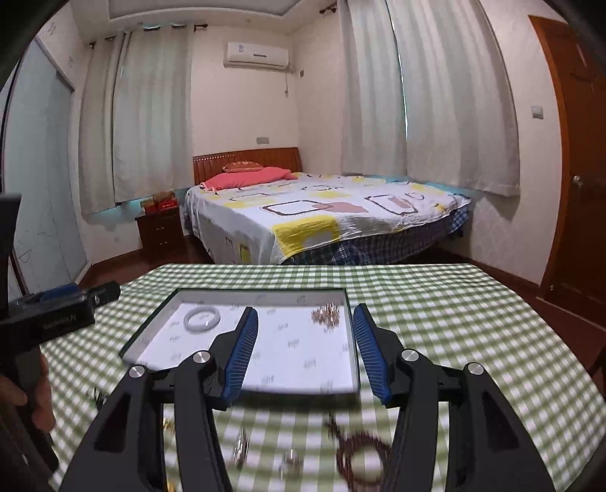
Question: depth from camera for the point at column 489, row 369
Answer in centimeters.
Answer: 21.0 centimeters

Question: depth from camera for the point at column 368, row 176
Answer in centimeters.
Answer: 193.6 centimeters

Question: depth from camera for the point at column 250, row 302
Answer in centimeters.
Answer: 40.7 centimeters

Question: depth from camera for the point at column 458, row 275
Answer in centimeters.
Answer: 48.0 centimeters

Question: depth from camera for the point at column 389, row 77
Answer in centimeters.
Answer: 139.5 centimeters

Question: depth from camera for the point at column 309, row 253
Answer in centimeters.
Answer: 67.8 centimeters

